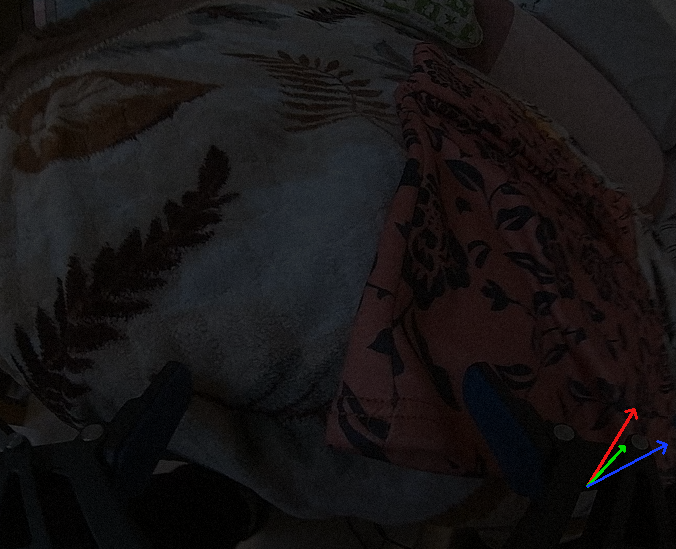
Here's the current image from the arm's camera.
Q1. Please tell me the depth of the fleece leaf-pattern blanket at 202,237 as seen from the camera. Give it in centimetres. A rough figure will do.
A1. The camera is 13 centimetres from the fleece leaf-pattern blanket at 202,237.

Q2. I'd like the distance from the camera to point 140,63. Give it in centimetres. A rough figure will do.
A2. It's 18 centimetres away.

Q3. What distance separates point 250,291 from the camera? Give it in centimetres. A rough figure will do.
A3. It's 13 centimetres away.

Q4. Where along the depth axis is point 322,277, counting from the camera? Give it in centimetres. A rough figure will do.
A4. It's 14 centimetres away.

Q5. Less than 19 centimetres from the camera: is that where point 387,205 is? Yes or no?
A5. Yes

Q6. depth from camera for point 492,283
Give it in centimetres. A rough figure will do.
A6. That's 17 centimetres.

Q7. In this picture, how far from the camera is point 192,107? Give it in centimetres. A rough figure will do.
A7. I'd say 16 centimetres.

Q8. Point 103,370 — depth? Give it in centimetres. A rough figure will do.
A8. The depth is 10 centimetres.

